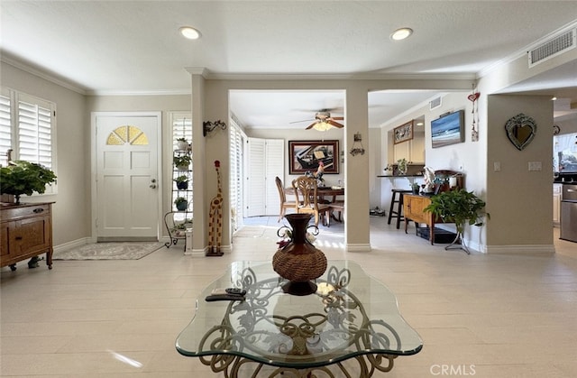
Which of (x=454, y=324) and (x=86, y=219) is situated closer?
(x=454, y=324)

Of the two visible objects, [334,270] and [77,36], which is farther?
[77,36]

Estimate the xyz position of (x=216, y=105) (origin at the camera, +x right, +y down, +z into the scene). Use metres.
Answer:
(-0.94, -1.09, 3.52)

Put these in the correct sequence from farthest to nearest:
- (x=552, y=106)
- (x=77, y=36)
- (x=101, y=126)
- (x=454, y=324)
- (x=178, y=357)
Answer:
(x=101, y=126)
(x=552, y=106)
(x=77, y=36)
(x=454, y=324)
(x=178, y=357)

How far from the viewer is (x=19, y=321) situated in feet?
6.09

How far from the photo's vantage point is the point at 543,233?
136 inches

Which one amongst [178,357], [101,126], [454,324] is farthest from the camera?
[101,126]

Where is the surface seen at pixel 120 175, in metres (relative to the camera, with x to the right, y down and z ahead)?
(-2.59, -0.21, 4.16)

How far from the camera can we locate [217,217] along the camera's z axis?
3498mm

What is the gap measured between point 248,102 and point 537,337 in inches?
176

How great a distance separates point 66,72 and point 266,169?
4197 mm

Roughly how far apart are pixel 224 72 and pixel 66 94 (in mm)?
2332

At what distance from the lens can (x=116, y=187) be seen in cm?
417

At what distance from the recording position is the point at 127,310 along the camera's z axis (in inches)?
78.9

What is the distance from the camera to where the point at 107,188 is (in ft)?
13.7

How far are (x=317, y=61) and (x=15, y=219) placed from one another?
347cm

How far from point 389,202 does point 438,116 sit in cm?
252

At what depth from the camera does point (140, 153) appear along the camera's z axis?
417 centimetres

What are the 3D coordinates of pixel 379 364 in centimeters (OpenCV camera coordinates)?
(37, 71, 109)

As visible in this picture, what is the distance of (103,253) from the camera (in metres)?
3.52

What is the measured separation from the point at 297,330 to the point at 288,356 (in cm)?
20

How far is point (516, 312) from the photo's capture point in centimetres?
193

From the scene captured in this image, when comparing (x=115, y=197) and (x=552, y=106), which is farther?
(x=115, y=197)
